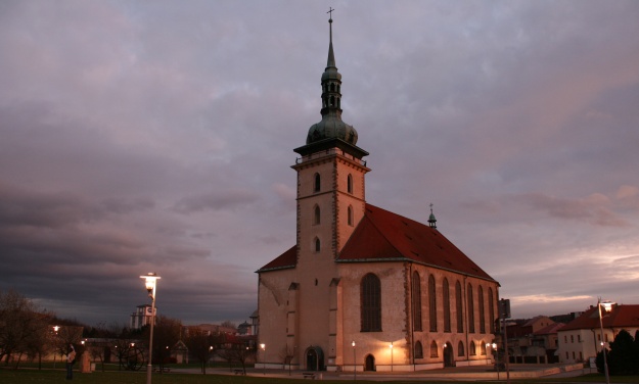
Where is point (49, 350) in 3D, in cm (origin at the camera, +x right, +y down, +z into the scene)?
(-2928, 1724, 6331)

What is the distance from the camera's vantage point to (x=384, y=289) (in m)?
54.5

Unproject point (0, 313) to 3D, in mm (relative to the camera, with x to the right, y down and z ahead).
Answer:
(-27633, 10495, 50562)

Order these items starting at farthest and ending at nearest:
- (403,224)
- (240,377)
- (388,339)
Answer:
(403,224), (388,339), (240,377)

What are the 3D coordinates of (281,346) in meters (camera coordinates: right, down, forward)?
(-3.81, 15.60, 58.78)

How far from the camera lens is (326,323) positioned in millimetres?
55125

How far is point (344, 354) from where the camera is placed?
5369 centimetres

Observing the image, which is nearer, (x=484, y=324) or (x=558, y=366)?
(x=558, y=366)

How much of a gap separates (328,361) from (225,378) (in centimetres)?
1631

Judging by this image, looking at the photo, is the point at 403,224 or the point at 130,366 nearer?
the point at 130,366

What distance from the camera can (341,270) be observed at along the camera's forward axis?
183 feet

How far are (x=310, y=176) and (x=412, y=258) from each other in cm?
1387

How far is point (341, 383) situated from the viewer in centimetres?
3688

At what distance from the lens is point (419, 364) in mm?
53719

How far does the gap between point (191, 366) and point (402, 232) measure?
3160cm

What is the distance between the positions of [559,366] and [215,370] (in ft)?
117

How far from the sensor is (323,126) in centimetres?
6078

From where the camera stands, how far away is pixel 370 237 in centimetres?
5816

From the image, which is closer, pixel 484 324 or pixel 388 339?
pixel 388 339

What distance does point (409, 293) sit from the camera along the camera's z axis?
178 feet

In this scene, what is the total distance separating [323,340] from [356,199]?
49.9 feet

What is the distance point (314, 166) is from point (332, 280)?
12.4 metres

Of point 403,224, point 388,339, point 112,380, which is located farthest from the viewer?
point 403,224
